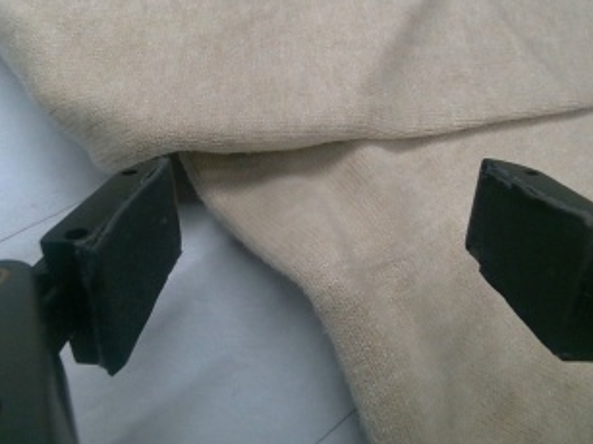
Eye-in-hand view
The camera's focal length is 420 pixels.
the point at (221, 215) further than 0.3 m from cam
no
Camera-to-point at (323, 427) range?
0.103 m
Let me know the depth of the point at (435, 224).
0.128 m
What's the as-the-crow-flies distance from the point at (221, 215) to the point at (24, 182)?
0.062 m
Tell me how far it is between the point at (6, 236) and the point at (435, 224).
0.125 m
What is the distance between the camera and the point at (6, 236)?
0.117 m
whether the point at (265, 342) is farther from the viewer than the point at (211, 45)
no
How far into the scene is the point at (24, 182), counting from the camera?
0.126 m
